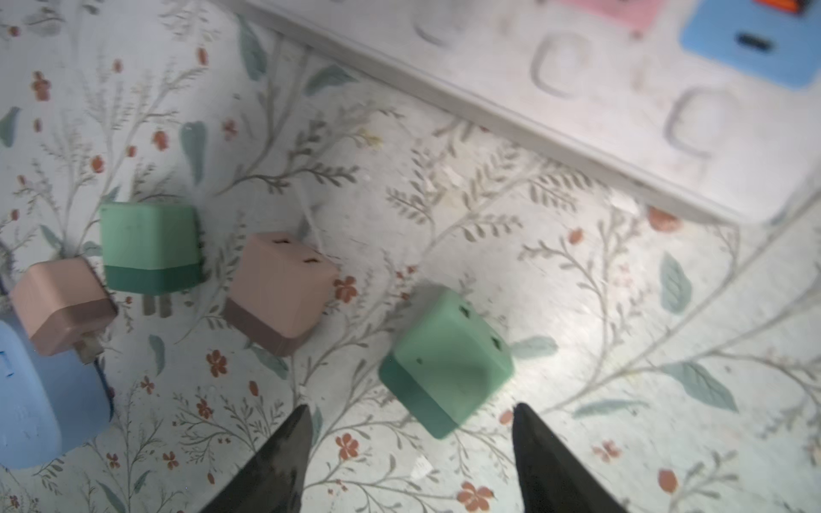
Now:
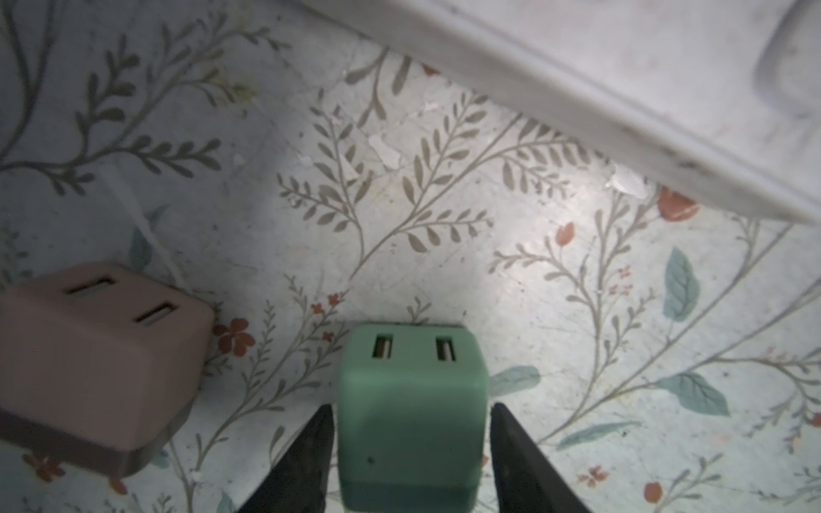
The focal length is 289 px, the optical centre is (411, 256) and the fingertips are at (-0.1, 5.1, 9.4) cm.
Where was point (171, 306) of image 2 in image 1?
[316, 261]
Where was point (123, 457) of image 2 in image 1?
[282, 342]
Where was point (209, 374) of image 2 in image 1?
[325, 313]
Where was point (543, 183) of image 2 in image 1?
[558, 199]
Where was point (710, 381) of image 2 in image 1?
[713, 374]
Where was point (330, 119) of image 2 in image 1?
[422, 156]
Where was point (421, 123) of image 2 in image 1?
[477, 159]
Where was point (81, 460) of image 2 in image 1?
[263, 340]
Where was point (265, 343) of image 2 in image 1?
[363, 295]
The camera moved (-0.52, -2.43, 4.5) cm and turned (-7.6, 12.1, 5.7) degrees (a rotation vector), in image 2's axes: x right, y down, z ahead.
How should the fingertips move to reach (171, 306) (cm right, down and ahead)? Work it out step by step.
Match in image 1: (316, 261)
Lens distortion: small
Corrected for the turn = (316, 261) rotated by (7.6, -12.1, -5.7) degrees = (241, 235)
Shift in y = 235 - 306 = -71 px
Pixels from centre = 235 - 256 = -21 px
Depth = (focal length * move down - pixels from centre * move ahead) / shift = (289 * (-2.43) - (-21) * 4.5) / (-71) = (-702.27 - (-94.5)) / (-71) = -607.77 / (-71) = 8.6 cm
Right of the camera = (x - centre x) * depth / focal length = (171 - 411) * 8.6 / 289 = -7.1 cm
Down from the camera = (y - centre y) * depth / focal length = (306 - 256) * 8.6 / 289 = 1.5 cm
Offset = (right, down, depth) - fingertips = (-7.1, 1.5, 8.6) - (-0.1, 5.1, 9.4) = (-7.0, -3.6, -0.8) cm
Between the fingers? no
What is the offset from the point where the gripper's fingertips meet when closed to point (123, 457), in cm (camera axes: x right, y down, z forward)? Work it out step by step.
Match in image 1: (282, 342)
Lens distortion: small
Corrected for the turn = (282, 342) rotated by (7.6, -12.1, -5.7) degrees = (215, 326)
Shift in y = 326 - 457 = -131 px
Pixels from centre = 326 - 256 = 70 px
Depth = (focal length * move down - pixels from centre * move ahead) / shift = (289 * (-2.43) - 70 * 4.5) / (-131) = (-702.27 - 315) / (-131) = -1017.27 / (-131) = 7.8 cm
Right of the camera ~ -7.8 cm
Down from the camera ~ 5.1 cm
Offset = (right, down, depth) - fingertips = (-7.8, 5.1, 7.8) - (-0.1, 5.1, 9.4) = (-7.7, 0.0, -1.6) cm
Between the fingers? no
